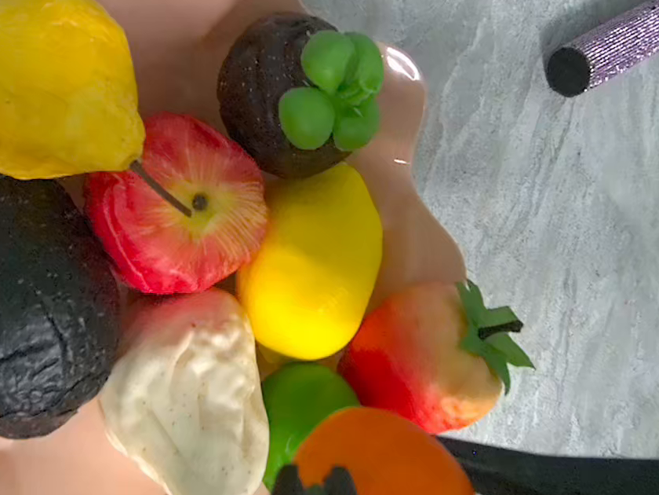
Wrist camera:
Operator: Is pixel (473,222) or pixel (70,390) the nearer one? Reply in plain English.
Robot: Pixel (70,390) is closer to the camera.
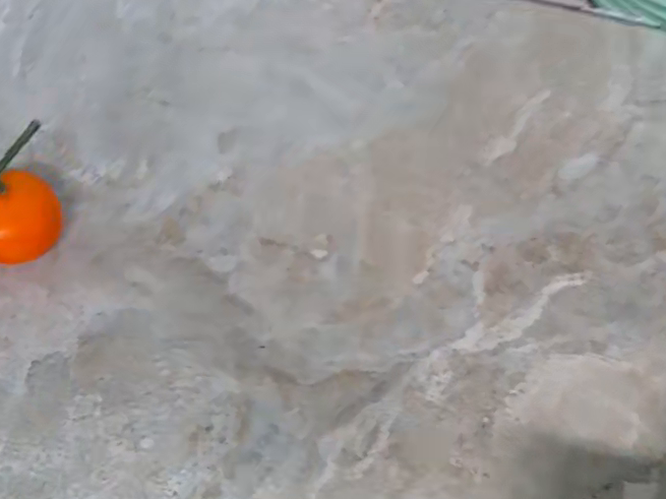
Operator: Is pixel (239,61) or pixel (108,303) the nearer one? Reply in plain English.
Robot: Pixel (108,303) is closer to the camera.
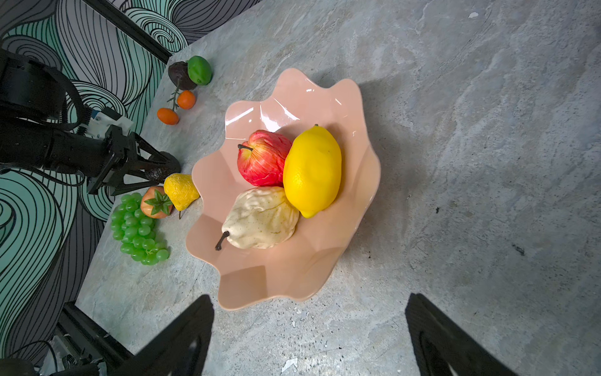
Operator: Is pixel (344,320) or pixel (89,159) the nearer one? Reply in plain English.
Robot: Pixel (344,320) is closer to the camera.
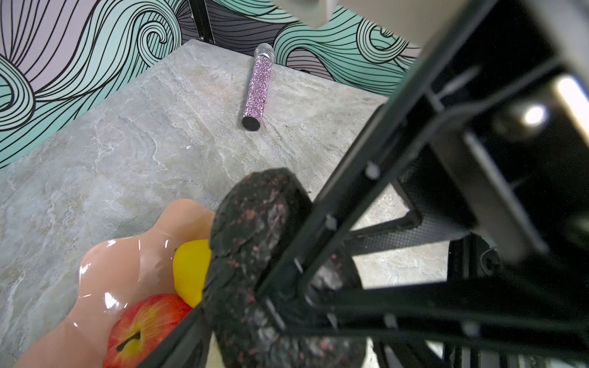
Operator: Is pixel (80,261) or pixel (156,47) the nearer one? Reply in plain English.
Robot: Pixel (80,261) is closer to the camera.
